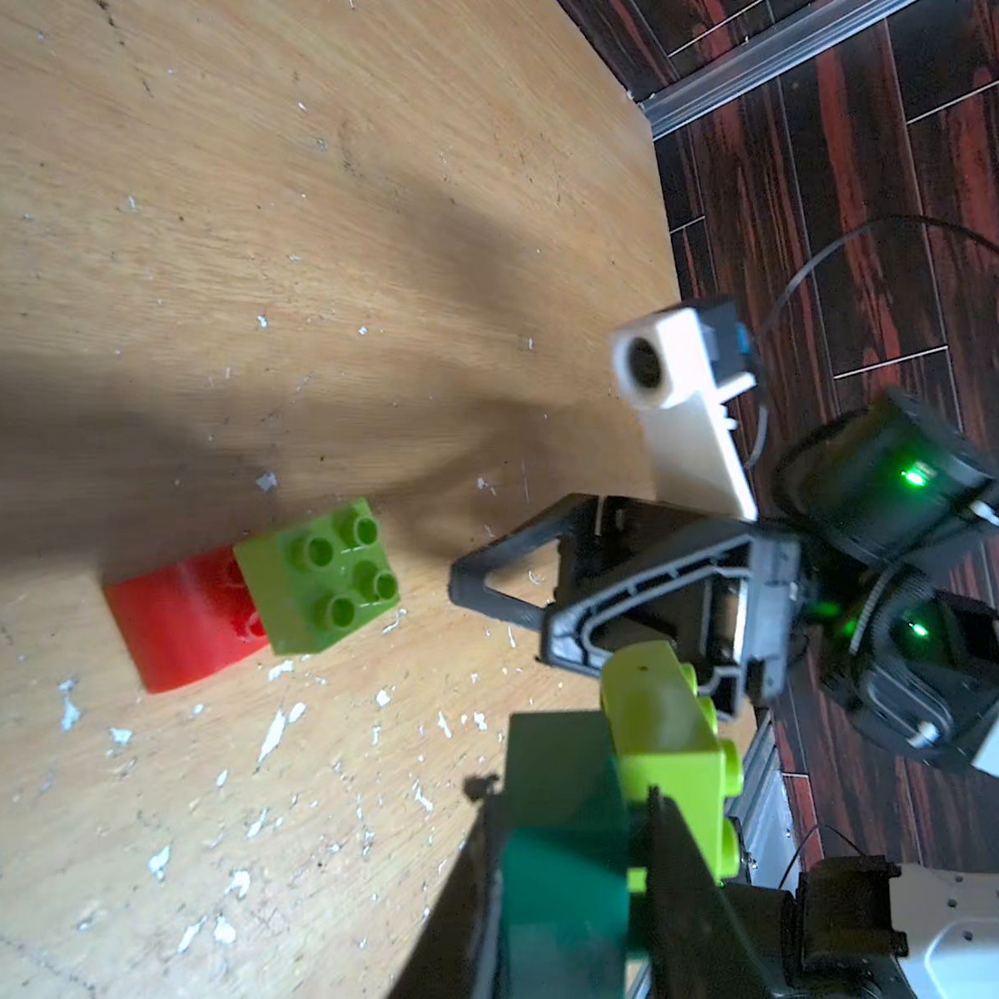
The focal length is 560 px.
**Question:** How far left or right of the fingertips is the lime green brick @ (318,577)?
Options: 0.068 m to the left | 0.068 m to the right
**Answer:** 0.068 m to the left

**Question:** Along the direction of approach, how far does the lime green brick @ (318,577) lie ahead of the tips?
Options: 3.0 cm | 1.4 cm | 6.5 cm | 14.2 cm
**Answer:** 6.5 cm

